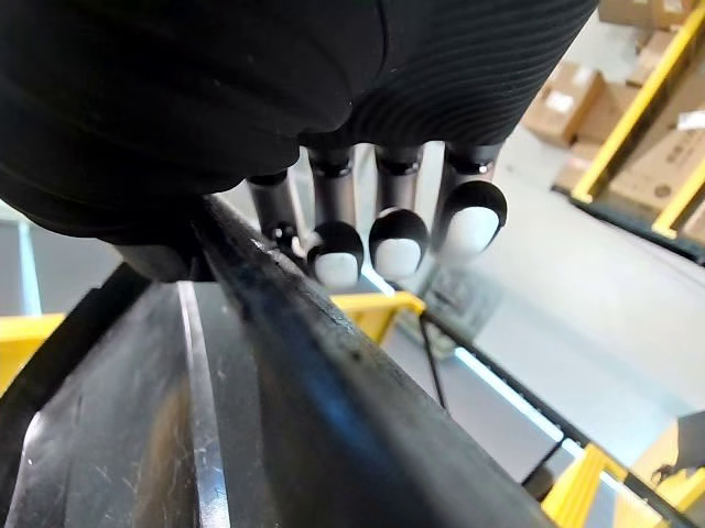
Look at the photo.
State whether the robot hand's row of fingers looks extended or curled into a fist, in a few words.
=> Extended, not a fist
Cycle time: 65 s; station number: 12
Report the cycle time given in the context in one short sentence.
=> The cycle time is 65 s.
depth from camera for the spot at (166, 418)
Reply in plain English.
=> The z-distance from the camera to the spot at (166, 418) is 7.8 cm.
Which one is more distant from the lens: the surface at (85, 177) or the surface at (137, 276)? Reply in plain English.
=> Between the surface at (85, 177) and the surface at (137, 276), the one lying at greater depth is the surface at (137, 276).
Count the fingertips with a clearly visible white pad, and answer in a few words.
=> Three fingertips
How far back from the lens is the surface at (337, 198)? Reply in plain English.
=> The z-distance from the camera to the surface at (337, 198) is 12.8 cm.
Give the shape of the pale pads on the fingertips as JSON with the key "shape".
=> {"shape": "rounded oval"}
